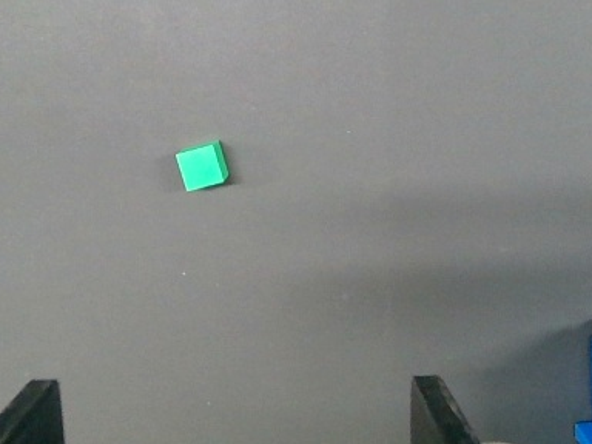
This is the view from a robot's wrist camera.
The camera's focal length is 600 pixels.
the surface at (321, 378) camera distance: 61.8 centimetres.
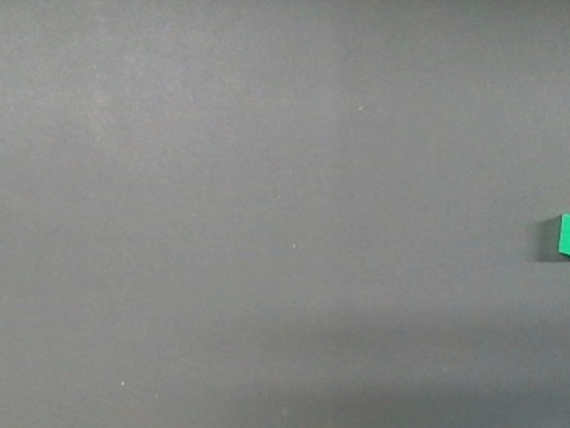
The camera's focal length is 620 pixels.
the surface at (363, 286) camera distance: 58.1 centimetres.
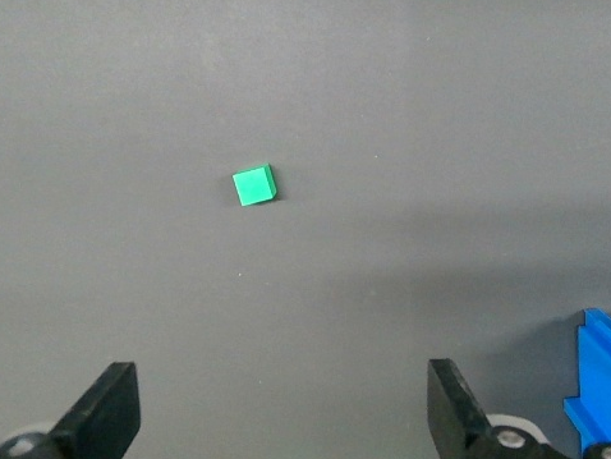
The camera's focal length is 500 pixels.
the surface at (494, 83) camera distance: 51.6 centimetres.
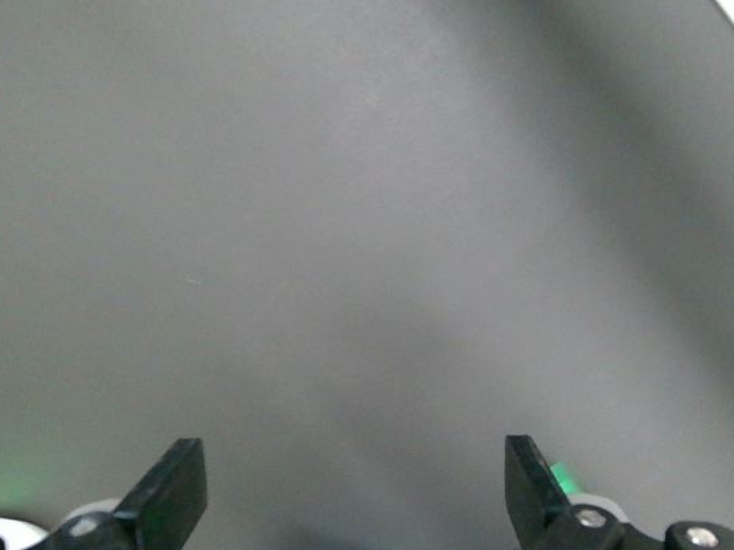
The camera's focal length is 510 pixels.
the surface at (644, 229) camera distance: 49.1 centimetres.
